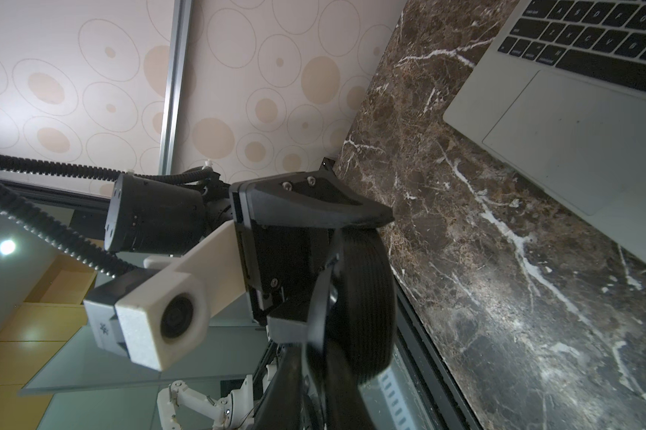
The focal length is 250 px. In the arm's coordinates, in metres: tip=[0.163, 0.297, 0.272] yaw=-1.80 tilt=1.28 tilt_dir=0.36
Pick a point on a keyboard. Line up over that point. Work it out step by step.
Keyboard: at (601, 35)
Going straight down, the gripper lands at: (598, 354)
Offset right in the picture ~ 0.096 m
Offset up in the picture ~ 0.246 m
Picture right, in the arm's axes = (cos(yaw), sin(yaw)) = (cos(-1.80), sin(-1.80)) = (-0.227, -0.974)
Picture up, in the arm's axes = (-sin(yaw), cos(yaw)) = (0.974, -0.227)
Move = offset right * picture right + offset up * picture up = 0.096 * (-0.227, -0.974) + 0.246 * (0.974, -0.227) = (0.218, -0.149) m
Target = tip + move = (0.163, 0.297) + (0.218, -0.149) = (0.381, 0.148) m
Length of the move = sqrt(0.218**2 + (-0.149)**2) = 0.264 m
Lined up before moving (within 0.02 m)? 0.264 >= 0.02, so no
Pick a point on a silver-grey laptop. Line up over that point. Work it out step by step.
Silver-grey laptop: at (563, 100)
Going straight down, the gripper lands at: (598, 354)
Offset right in the picture ~ 0.055 m, ignoring height (the point only appears left of the landing spot because of the viewpoint)
Offset up in the picture ~ 0.210 m
Picture right, in the arm's axes = (cos(yaw), sin(yaw)) = (cos(-1.80), sin(-1.80)) = (-0.227, -0.974)
Picture up, in the arm's axes = (-sin(yaw), cos(yaw)) = (0.974, -0.227)
Move = offset right * picture right + offset up * picture up = 0.055 * (-0.227, -0.974) + 0.210 * (0.974, -0.227) = (0.192, -0.101) m
Target = tip + move = (0.163, 0.297) + (0.192, -0.101) = (0.355, 0.196) m
Length of the move = sqrt(0.192**2 + (-0.101)**2) = 0.217 m
Lined up before moving (within 0.02 m)? 0.217 >= 0.02, so no
